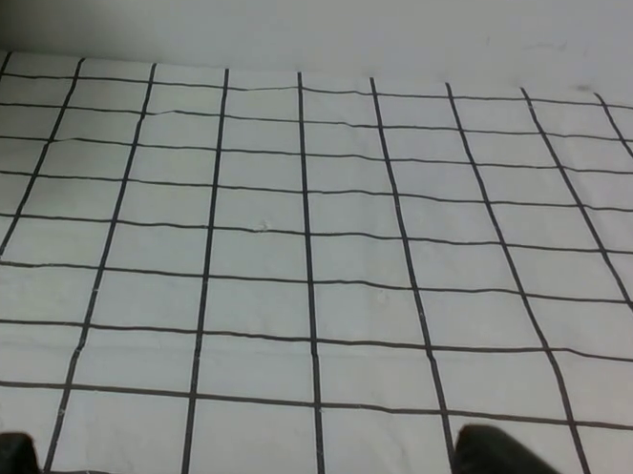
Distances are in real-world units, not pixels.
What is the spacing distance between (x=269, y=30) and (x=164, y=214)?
0.621 ft

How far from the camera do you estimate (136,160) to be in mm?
471

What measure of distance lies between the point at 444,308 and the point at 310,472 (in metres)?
0.116

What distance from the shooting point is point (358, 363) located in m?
0.350

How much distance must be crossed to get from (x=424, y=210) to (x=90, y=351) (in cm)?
19.5

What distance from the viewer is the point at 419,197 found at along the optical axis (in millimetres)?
463

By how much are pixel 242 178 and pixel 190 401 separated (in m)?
0.171

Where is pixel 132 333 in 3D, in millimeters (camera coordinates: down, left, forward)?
(40, 76, 351)

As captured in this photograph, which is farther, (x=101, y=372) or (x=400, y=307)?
(x=400, y=307)

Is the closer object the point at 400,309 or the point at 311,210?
the point at 400,309

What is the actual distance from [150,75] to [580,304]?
0.310m

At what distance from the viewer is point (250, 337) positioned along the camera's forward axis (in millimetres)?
357

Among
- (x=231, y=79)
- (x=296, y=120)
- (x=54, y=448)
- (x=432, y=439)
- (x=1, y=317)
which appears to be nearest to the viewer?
(x=54, y=448)

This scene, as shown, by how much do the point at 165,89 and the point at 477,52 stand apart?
0.660 ft

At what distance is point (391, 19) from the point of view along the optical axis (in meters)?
0.563

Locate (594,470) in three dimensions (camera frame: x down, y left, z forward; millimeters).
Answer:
(83, -97, 316)

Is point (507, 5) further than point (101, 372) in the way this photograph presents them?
Yes

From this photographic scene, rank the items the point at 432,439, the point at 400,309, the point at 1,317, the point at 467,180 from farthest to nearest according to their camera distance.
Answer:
1. the point at 467,180
2. the point at 400,309
3. the point at 1,317
4. the point at 432,439

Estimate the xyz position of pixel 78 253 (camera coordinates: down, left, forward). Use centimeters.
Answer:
(0.7, 11.0, 39.3)

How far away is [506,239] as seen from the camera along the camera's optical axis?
0.437m

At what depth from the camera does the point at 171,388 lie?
12.84 inches

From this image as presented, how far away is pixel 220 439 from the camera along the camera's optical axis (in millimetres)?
307

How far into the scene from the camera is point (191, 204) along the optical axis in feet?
1.436
